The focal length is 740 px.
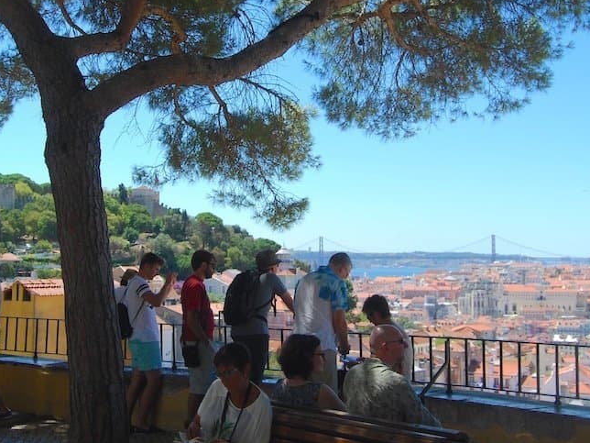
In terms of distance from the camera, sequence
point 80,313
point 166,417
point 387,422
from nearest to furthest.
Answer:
point 387,422, point 80,313, point 166,417

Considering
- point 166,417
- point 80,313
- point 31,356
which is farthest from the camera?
point 31,356

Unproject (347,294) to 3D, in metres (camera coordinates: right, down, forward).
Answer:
(0.39, 0.55, 5.54)

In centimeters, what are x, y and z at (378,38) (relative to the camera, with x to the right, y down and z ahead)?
(97, -212, 869)

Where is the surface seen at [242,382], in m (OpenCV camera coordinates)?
(-0.26, 0.79, 3.60)

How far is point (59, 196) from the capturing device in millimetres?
4777

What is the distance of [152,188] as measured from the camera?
8.27 metres

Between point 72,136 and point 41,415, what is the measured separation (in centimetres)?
362

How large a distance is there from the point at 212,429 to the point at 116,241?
15352mm

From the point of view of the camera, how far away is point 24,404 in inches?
293

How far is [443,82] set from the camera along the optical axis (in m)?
8.33

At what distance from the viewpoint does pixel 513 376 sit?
5.78 metres

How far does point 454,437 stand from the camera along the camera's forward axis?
9.79 ft

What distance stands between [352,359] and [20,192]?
5788 centimetres

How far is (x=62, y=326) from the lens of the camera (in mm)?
10445

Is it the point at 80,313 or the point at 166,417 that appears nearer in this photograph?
the point at 80,313

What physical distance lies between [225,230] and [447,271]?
15408mm

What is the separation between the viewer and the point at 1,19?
5267 millimetres

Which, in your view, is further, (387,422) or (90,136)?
(90,136)

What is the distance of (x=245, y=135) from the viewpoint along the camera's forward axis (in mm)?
7783

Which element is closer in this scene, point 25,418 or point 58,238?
point 58,238

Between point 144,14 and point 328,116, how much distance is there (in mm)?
2888

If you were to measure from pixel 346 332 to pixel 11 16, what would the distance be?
3201 millimetres
